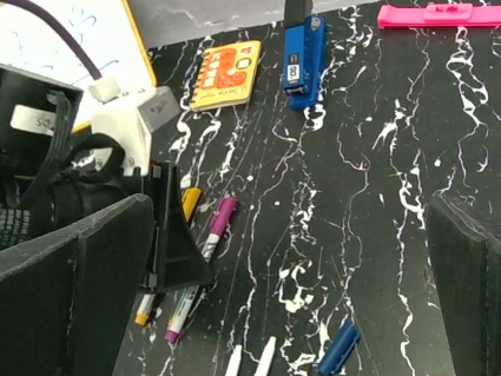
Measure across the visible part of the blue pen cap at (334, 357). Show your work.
True span ≈ 4.1 cm
Opposite edges: (324, 375), (354, 326)
Span in the image = √((354 − 324)² + (375 − 326)²) = 57 px
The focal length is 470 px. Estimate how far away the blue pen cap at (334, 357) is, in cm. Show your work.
Distance from the camera = focal length × true span / span in the image = 470 × 4.1 / 57 = 33.8 cm
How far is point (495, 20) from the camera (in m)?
0.487
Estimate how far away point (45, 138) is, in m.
0.268
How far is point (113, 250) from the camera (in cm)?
11.6
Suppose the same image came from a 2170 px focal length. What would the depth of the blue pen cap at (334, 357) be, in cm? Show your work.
Distance from the camera = focal length × true span / span in the image = 2170 × 4.1 / 57 = 156.1 cm
